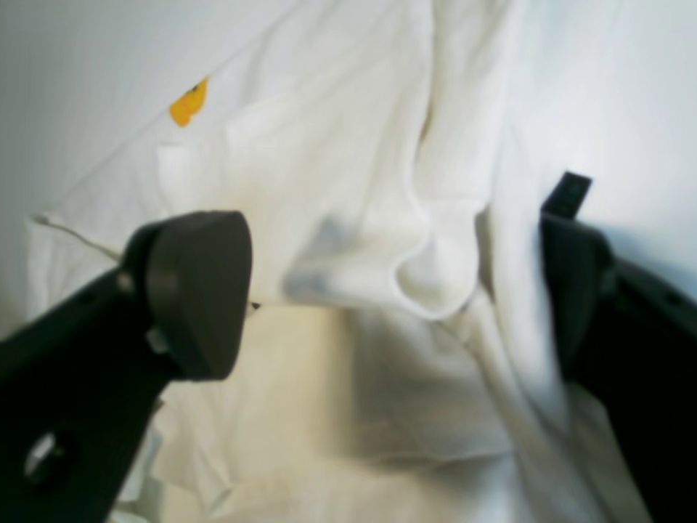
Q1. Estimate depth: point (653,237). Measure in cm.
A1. 9.7 cm from the camera.

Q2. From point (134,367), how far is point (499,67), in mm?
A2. Somewhere around 117 mm.

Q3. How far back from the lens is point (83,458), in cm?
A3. About 6.4 cm from the camera.

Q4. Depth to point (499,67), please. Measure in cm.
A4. It's 11.2 cm away.

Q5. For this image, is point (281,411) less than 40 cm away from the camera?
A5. Yes.

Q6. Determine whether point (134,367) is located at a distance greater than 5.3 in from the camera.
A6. No.

